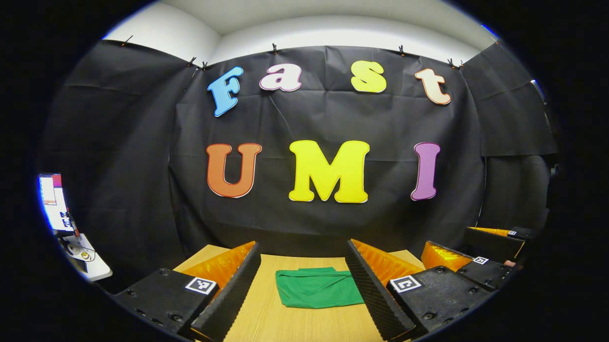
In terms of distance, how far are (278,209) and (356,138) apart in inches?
17.91

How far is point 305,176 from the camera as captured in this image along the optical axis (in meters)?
0.616

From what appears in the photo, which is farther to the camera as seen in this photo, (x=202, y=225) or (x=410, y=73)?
(x=202, y=225)

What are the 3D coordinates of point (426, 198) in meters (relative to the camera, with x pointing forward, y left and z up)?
(0.543, -0.545, -0.139)

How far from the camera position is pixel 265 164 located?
2.030 ft

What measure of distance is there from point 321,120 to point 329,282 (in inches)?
28.18

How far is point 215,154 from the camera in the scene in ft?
2.047

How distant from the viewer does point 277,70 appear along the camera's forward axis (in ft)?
1.863

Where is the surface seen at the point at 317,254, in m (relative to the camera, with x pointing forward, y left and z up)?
(0.654, -0.063, -0.450)

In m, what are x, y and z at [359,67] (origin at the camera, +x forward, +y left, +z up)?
(0.534, -0.247, 0.530)

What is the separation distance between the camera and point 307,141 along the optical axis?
0.598 meters

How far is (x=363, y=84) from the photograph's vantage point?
54.5 centimetres

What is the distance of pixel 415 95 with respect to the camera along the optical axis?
516mm

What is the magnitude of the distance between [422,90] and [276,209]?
3.019 ft

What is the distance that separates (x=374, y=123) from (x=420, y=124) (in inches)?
9.04

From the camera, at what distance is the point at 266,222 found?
646 mm

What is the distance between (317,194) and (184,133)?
73.7 cm

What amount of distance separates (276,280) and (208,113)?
87.4 cm

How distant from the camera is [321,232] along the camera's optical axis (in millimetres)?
638
